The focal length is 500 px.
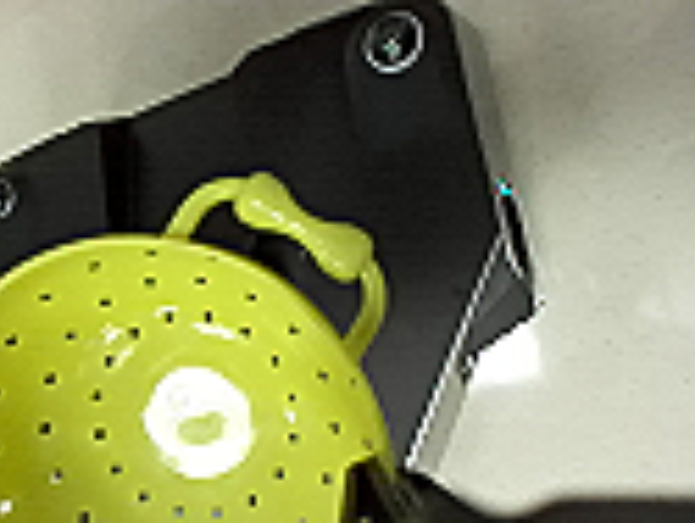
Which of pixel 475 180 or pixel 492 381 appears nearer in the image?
pixel 475 180

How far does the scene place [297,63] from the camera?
490 millimetres

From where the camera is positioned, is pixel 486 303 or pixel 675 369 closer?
pixel 486 303

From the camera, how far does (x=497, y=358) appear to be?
0.703 metres

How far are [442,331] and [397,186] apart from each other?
0.427ft

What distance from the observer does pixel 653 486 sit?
65.8 cm

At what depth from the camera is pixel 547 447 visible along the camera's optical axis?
0.687 meters

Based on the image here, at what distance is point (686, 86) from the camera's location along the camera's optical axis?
0.639 m

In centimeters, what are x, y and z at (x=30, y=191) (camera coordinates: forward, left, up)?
(61.8, 41.0, 9.0)

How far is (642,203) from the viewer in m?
0.654

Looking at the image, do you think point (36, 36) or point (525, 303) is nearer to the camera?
point (525, 303)

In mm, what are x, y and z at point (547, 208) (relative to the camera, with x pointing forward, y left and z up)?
(681, -260, 69)

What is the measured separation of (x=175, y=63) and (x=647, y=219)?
76.8 centimetres

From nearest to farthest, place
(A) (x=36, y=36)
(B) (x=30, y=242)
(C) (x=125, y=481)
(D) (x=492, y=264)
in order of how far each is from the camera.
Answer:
(C) (x=125, y=481)
(D) (x=492, y=264)
(B) (x=30, y=242)
(A) (x=36, y=36)

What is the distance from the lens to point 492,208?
16.36 inches

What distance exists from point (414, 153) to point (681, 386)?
0.472 meters

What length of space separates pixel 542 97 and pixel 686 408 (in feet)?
1.397

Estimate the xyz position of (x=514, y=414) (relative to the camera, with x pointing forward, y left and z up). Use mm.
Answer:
(697, -223, -206)

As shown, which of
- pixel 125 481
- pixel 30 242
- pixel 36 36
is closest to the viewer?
pixel 125 481

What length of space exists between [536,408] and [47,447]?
660 millimetres

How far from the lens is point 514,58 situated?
2.261 ft

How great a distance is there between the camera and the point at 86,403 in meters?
0.148

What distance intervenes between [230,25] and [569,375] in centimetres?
74.8
